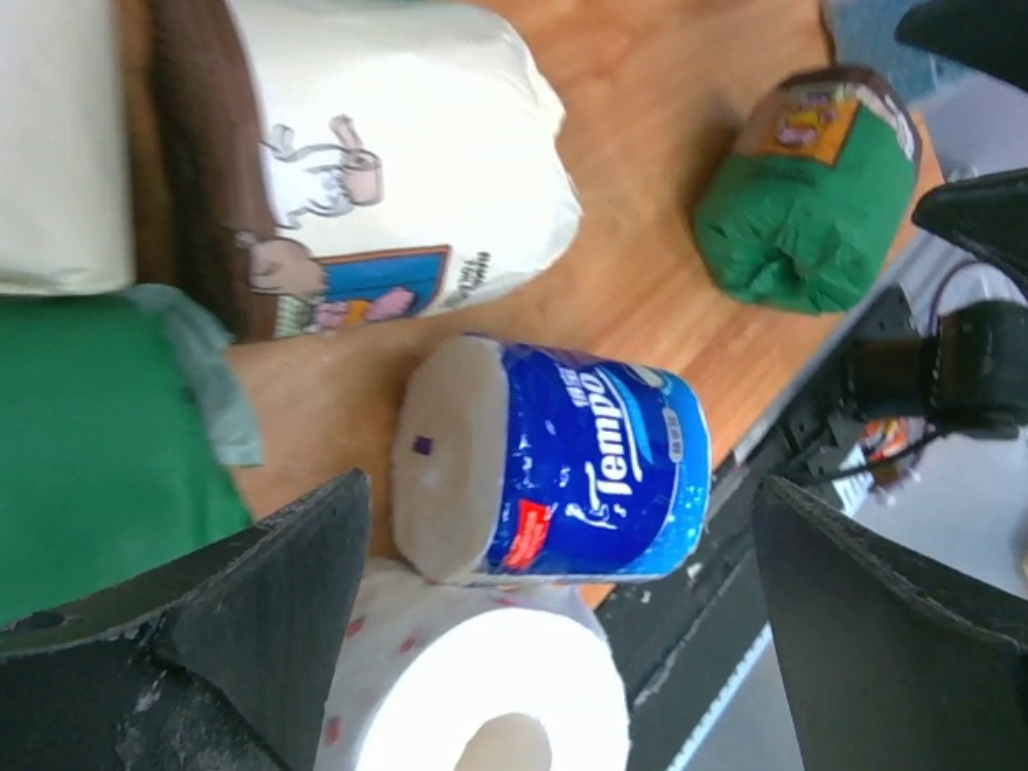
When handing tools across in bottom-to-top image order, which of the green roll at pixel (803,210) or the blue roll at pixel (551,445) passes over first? The blue roll
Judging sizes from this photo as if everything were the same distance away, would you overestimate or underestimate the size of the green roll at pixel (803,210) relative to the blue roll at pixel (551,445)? Underestimate
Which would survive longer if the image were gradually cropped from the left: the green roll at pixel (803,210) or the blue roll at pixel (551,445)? The green roll
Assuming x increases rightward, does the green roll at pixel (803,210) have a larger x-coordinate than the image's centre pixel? Yes
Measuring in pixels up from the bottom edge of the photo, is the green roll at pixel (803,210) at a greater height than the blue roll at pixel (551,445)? Yes
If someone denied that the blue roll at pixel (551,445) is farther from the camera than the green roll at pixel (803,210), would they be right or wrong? Right
